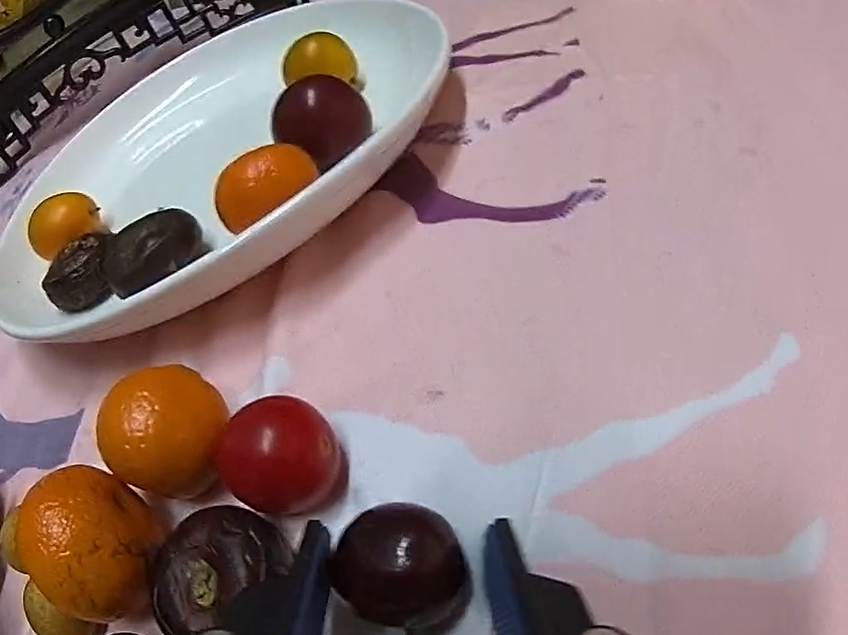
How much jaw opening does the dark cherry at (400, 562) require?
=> 28 millimetres
